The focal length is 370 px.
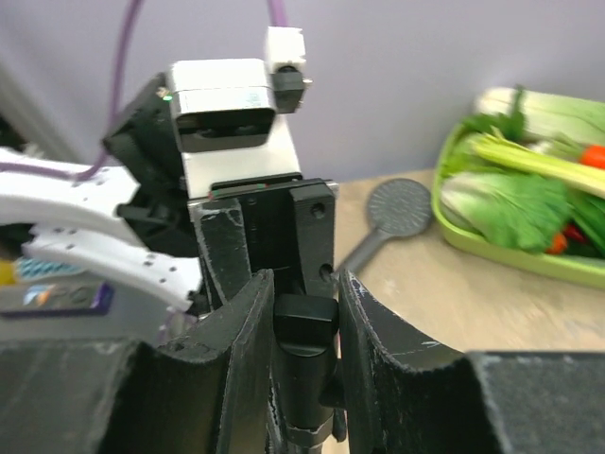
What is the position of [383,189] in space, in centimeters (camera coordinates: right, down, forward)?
(13.3, -7.8, 67.8)

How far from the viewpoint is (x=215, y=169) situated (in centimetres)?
18.8

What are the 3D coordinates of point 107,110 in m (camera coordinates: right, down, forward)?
(-0.326, -0.197, 0.592)

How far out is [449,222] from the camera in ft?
1.870

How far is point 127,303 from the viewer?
634mm

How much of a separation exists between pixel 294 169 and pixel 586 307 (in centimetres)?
56.8

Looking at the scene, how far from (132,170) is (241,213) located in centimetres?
10.9

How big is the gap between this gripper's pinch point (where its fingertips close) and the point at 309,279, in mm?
40

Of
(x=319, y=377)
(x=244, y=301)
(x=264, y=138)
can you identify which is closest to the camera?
(x=244, y=301)

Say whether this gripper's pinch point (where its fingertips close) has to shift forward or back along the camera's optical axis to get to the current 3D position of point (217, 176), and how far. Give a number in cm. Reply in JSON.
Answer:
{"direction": "forward", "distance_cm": 4.0}

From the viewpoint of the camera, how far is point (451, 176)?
600mm

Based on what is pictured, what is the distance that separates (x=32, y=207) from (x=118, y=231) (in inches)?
3.59

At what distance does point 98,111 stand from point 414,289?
584 mm

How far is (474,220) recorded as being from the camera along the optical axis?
53.5cm

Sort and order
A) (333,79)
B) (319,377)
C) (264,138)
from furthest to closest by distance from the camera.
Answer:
1. (333,79)
2. (264,138)
3. (319,377)

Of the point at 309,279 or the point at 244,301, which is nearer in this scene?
the point at 244,301

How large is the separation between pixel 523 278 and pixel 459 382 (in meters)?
0.645

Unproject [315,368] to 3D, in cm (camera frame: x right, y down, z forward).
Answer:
(0.2, 5.1, 14.0)

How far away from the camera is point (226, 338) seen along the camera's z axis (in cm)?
8.0

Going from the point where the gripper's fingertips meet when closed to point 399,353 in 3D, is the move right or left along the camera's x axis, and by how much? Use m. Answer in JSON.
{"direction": "right", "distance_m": 0.018}

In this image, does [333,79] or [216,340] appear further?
[333,79]

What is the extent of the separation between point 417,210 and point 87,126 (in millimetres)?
573

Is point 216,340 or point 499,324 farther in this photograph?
point 499,324

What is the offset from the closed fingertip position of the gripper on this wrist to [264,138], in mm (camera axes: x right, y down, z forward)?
(-21, -64, 32)

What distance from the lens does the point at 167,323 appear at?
602 millimetres

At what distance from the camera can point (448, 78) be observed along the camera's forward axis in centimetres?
61.4

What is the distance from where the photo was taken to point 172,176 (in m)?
0.246
